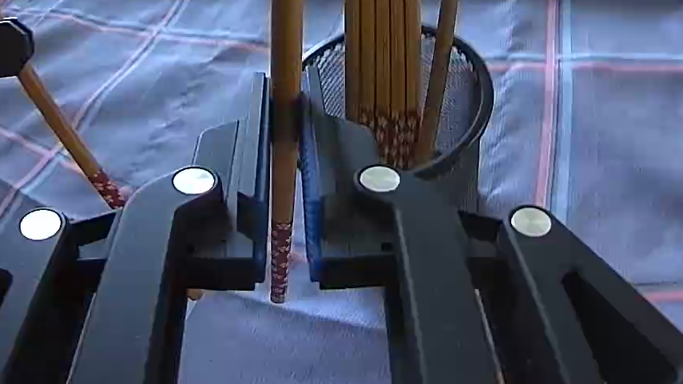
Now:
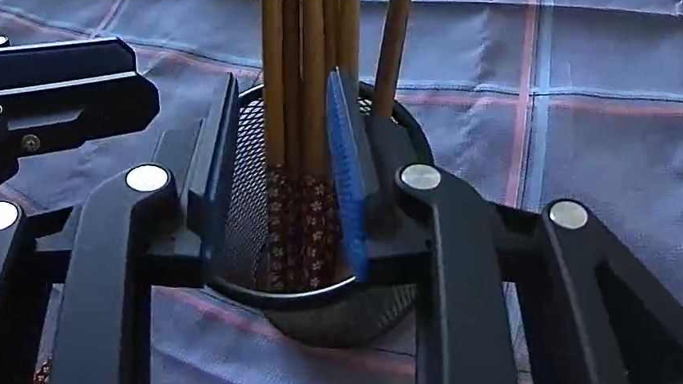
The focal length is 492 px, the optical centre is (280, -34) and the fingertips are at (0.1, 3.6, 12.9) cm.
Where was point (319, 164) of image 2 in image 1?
[401, 104]
